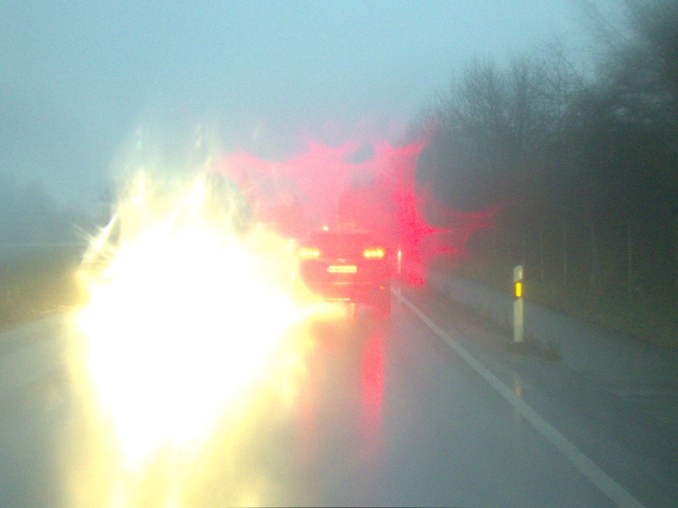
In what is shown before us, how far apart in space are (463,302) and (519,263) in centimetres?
96

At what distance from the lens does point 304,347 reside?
24558 mm

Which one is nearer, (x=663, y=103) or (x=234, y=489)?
(x=234, y=489)

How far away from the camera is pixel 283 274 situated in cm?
2450

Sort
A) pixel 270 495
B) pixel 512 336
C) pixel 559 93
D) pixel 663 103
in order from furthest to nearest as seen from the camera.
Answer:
pixel 559 93
pixel 663 103
pixel 512 336
pixel 270 495

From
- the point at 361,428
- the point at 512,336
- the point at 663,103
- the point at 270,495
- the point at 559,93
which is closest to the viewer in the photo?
the point at 270,495

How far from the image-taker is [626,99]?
33.3m

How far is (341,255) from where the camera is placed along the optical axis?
24.5 meters

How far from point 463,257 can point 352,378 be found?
494 centimetres

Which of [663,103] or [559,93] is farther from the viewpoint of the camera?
[559,93]

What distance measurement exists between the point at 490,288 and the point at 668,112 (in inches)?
473

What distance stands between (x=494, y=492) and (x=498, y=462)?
105cm

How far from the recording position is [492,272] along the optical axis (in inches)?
796

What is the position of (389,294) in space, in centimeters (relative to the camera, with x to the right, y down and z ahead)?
(85, 67, 2450)

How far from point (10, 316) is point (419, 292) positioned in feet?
26.3

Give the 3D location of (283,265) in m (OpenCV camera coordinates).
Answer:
(-0.94, 0.19, 24.60)

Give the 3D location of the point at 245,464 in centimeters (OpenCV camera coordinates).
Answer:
(-61, 135, 938)

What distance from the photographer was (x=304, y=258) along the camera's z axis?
2446 centimetres

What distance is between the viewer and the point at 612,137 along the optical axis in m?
33.0

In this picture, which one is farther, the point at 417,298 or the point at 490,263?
the point at 417,298

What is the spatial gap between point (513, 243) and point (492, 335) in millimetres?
1313

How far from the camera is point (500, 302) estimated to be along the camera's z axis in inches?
794

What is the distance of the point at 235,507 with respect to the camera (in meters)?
7.96
